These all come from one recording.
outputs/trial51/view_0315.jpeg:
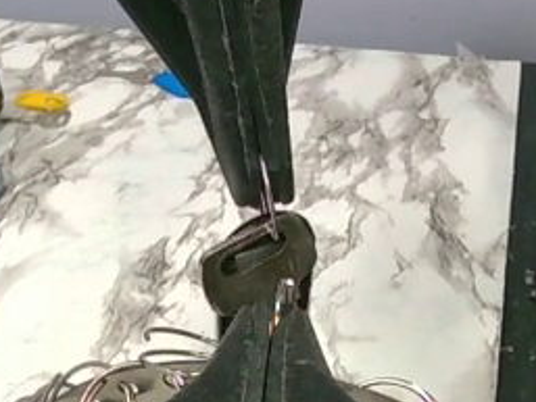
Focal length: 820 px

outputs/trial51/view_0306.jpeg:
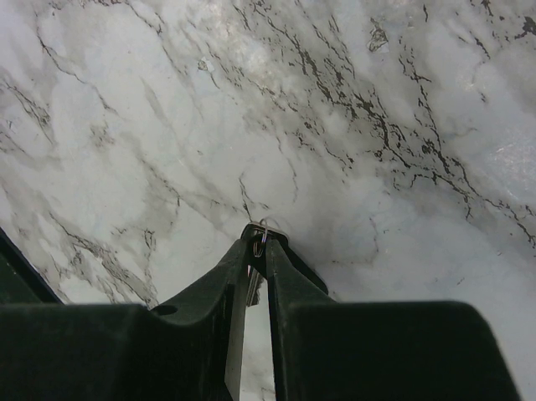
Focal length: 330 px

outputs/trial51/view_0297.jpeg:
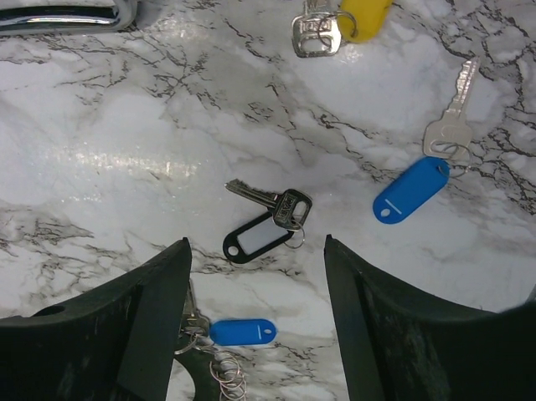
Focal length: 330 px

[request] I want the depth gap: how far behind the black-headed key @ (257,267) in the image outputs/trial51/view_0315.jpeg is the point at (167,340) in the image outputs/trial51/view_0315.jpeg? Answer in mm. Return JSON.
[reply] {"result_mm": 273}
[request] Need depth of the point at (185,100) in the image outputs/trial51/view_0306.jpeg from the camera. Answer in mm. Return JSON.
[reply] {"result_mm": 147}
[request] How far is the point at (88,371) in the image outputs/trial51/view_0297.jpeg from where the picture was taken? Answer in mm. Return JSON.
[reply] {"result_mm": 66}
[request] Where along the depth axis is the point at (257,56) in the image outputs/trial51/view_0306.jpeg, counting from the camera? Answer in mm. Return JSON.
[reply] {"result_mm": 128}
